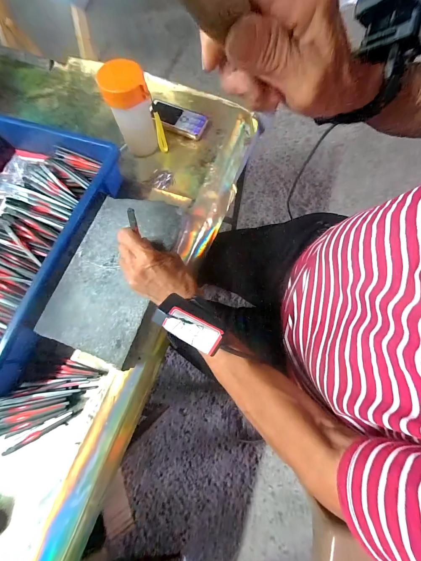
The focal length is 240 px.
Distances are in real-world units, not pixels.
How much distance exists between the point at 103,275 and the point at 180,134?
0.339 m

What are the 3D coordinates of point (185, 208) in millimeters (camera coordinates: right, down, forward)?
(-47, -132, 444)

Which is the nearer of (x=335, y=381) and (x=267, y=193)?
(x=335, y=381)

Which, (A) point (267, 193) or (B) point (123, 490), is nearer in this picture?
(B) point (123, 490)

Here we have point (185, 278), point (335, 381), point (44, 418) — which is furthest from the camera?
point (44, 418)

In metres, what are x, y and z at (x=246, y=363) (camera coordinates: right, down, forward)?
(0.038, 0.086, 0.251)

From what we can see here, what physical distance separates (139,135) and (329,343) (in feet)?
1.557

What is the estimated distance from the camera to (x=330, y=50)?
133 millimetres

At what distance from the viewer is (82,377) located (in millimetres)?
348

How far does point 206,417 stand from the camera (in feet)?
2.662

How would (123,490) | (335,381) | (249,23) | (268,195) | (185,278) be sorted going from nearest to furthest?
(249,23), (335,381), (185,278), (123,490), (268,195)

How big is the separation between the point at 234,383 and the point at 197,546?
79.1 centimetres

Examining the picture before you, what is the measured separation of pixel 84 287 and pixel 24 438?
21.6 cm

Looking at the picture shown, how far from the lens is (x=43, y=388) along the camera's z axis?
1.096 ft

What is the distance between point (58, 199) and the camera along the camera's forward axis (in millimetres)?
388

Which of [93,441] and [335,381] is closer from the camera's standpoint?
[335,381]

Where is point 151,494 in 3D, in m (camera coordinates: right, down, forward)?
(-0.180, 0.652, 0.738)

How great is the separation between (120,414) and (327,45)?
1.454ft

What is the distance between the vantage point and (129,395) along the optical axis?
14.22 inches

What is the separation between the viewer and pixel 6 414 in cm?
31.4

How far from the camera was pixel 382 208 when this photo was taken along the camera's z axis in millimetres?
232

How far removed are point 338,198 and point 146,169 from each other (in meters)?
0.923

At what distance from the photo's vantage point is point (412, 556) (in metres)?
0.132
